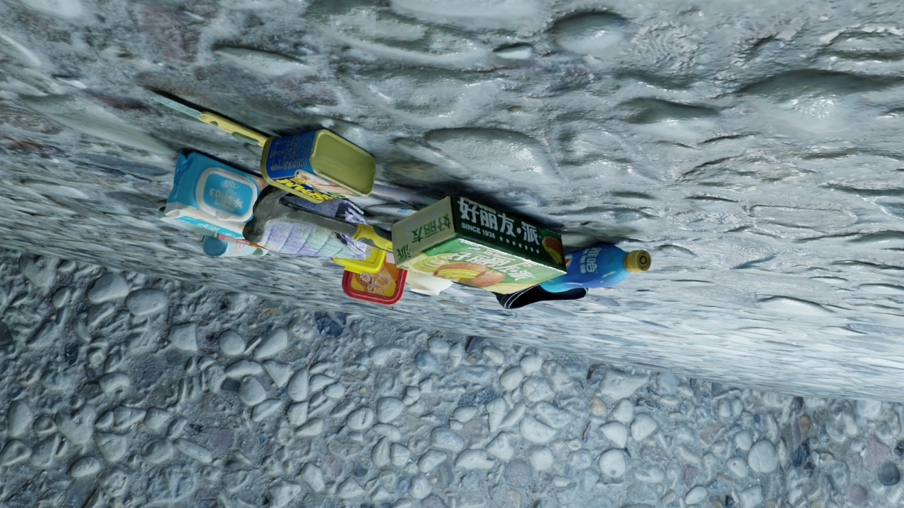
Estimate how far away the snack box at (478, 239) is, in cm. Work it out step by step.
Edges: (392, 226), (565, 272)
Physical size ~ 24.3 cm
Size in the image = sqrt((565 - 392)**2 + (272 - 226)**2) = 179 px
Focal length ~ 650 px
Depth = focal length * physical size / size in the image = 650 * 24.3 / 179 = 88.2 cm
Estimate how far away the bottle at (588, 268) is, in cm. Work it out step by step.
Edges: (542, 282), (641, 272)
Physical size ~ 14.8 cm
Size in the image = sqrt((641 - 542)**2 + (282 - 272)**2) = 100 px
Depth = focal length * physical size / size in the image = 650 * 14.8 / 100 = 96.2 cm
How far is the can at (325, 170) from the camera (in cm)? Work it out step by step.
Edges: (261, 174), (373, 158)
Physical size ~ 12.7 cm
Size in the image = sqrt((373 - 261)**2 + (174 - 158)**2) = 113 px
Depth = focal length * physical size / size in the image = 650 * 12.7 / 113 = 73.1 cm
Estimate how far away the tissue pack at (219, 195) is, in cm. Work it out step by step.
Edges: (173, 181), (252, 211)
Physical size ~ 11.6 cm
Size in the image = sqrt((252 - 173)**2 + (211 - 181)**2) = 85 px
Depth = focal length * physical size / size in the image = 650 * 11.6 / 85 = 88.7 cm
